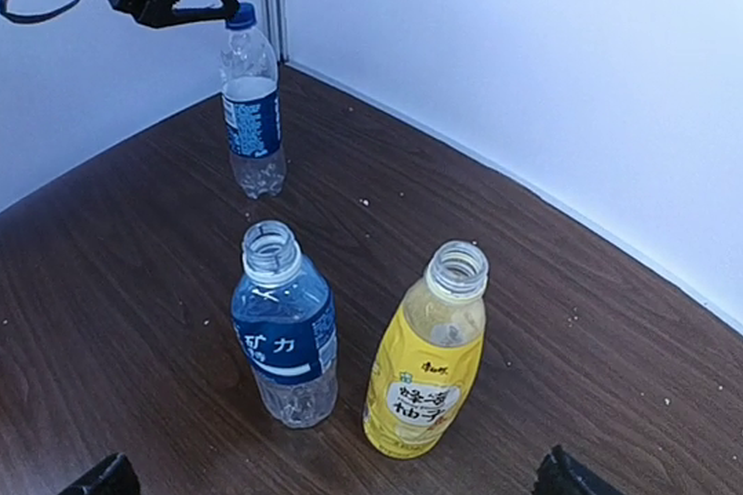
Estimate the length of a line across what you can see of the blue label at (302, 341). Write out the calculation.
True span ≈ 5.5 cm
Edges: (249, 357), (335, 332)
Span in the image = √((335 - 249)² + (357 - 332)²) = 90 px
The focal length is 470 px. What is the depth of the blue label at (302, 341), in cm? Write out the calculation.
Distance from the camera = focal length · true span / span in the image = 470 · 5.5 / 90 = 28.7 cm
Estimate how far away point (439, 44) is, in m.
0.60
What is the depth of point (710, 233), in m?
0.43
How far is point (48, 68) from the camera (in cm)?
55.4
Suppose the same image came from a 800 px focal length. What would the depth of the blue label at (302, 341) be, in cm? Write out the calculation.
Distance from the camera = focal length · true span / span in the image = 800 · 5.5 / 90 = 48.9 cm
